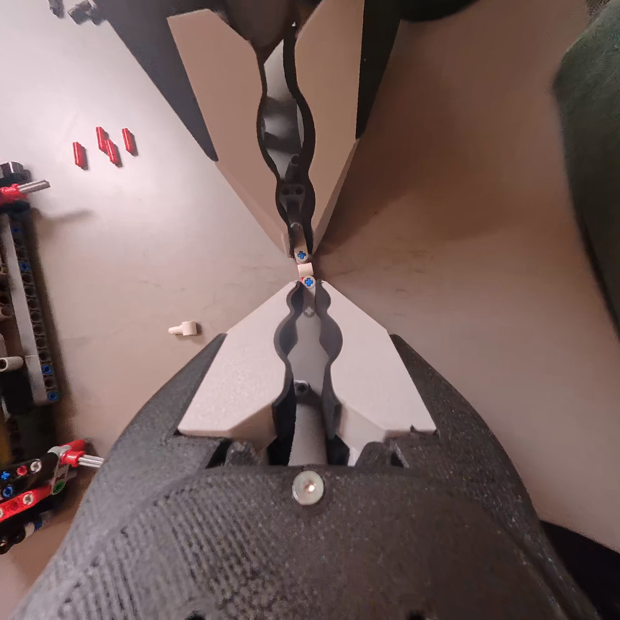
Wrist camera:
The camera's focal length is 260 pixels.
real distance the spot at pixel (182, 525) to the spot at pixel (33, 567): 21.0 centimetres
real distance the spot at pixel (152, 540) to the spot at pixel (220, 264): 14.3 centimetres
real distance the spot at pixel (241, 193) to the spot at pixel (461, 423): 12.1 centimetres
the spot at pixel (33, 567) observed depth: 15.2 centimetres
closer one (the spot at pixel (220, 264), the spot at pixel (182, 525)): The spot at pixel (182, 525)
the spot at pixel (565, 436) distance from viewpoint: 15.4 centimetres
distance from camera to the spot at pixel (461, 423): 6.6 centimetres
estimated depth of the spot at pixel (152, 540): 4.3 centimetres
